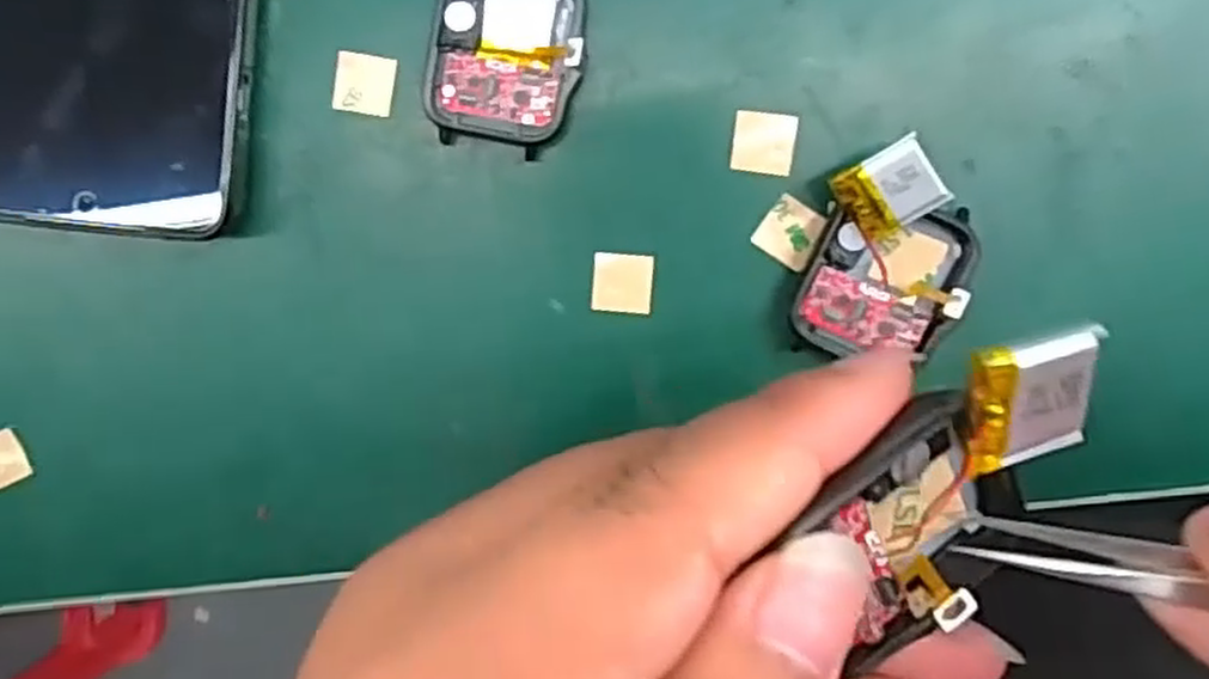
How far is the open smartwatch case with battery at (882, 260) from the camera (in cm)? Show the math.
Edges: (912, 132), (912, 353)
Real span ≈ 5.5 cm
Span in the image = 353 - 132 = 221 px
Focal length ≈ 920 px
Distance from the camera = focal length × real span / span in the image = 920 × 5.5 / 221 = 22.9 cm
